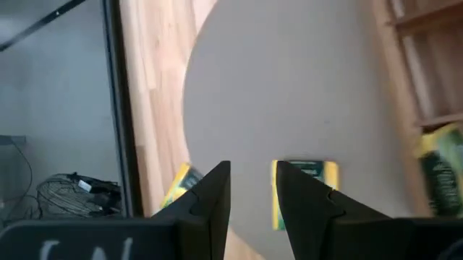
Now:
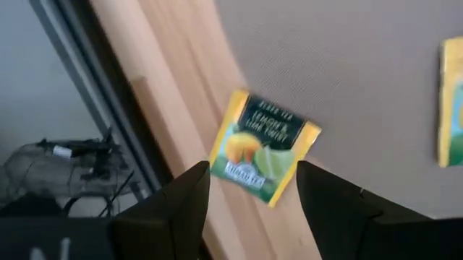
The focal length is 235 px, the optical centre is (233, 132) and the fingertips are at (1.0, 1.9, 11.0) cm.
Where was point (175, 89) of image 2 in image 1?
[156, 156]
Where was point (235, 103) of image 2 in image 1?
[182, 170]
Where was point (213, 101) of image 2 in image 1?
[173, 167]
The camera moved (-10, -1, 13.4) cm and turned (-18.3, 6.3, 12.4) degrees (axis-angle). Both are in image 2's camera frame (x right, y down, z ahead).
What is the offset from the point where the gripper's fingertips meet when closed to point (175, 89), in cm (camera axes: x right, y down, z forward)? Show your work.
In image 1: (156, 156)
Lens distortion: small
Without the rotation = (156, 156) rotated by (18.3, -6.3, -12.4) degrees = (125, 100)
Parallax in x = 125 - 175 = -50 px
Pixels from centre = 125 - 233 = -108 px
Depth = (focal length * move right - pixels from centre * move ahead) / parallax = (235 * (-10) - (-108) * 13.4) / (-50) = (-2350 - (-1447.2)) / (-50) = -902.8 / (-50) = 18.1 cm
Right of the camera = (x - centre x) * depth / focal length = (175 - 233) * 18.1 / 235 = -4.5 cm
Down from the camera = (y - centre y) * depth / focal length = (89 - 132) * 18.1 / 235 = -3.3 cm
From the fingertips = (right, down, depth) - fingertips = (-4.5, -3.3, 18.1) - (1.0, 1.9, 11.0) = (-5.5, -5.2, 7.1) cm
Between the fingers? no
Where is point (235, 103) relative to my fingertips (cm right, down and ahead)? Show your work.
In image 1: (182, 170)
Lens distortion: small
Without the rotation = (182, 170) rotated by (18.3, -6.3, -12.4) degrees = (156, 108)
Parallax in x = 156 - 235 = -79 px
Pixels from centre = 156 - 233 = -77 px
Depth = (focal length * move right - pixels from centre * move ahead) / parallax = (235 * (-10) - (-77) * 13.4) / (-79) = (-2350 - (-1031.8)) / (-79) = -1318.2 / (-79) = 16.7 cm
Right of the camera = (x - centre x) * depth / focal length = (235 - 233) * 16.7 / 235 = 0.1 cm
Down from the camera = (y - centre y) * depth / focal length = (103 - 132) * 16.7 / 235 = -2.1 cm
From the fingertips = (right, down, depth) - fingertips = (0.1, -2.1, 16.7) - (1.0, 1.9, 11.0) = (-0.9, -4.0, 5.7) cm
Between the fingers? no
